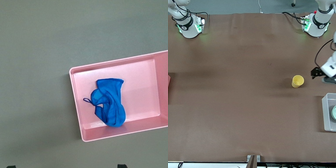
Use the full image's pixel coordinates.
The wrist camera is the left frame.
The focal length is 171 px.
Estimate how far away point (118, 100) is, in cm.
59.8
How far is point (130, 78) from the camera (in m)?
0.622
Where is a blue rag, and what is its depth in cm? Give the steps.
Location: (109, 102)
Edges: (103, 79), (105, 123)
Size in pixels = √((105 − 103)² + (123 − 79)²) = 44 px
True size ≈ 15.9 cm
Distance = focal length × true size / size in pixels = 171 × 15.9 / 44 = 61.8 cm
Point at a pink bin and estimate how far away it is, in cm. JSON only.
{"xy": [165, 88], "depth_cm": 58.0}
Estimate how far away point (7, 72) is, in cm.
61.1
